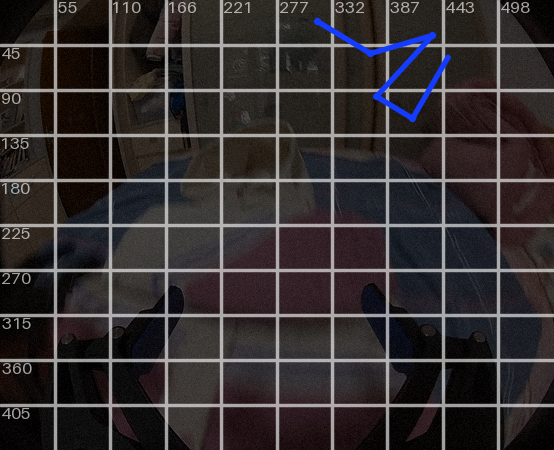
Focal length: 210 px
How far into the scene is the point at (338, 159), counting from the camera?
83.9 cm
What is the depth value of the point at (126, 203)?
52.0 cm
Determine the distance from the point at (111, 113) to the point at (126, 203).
206.0 cm
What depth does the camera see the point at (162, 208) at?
38.9 cm
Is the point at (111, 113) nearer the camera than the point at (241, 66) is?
no
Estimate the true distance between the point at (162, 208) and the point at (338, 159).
71.5 cm
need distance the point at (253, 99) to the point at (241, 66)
19.7 cm
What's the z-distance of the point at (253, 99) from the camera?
94.8 cm
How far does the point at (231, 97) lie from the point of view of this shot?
94.8 cm
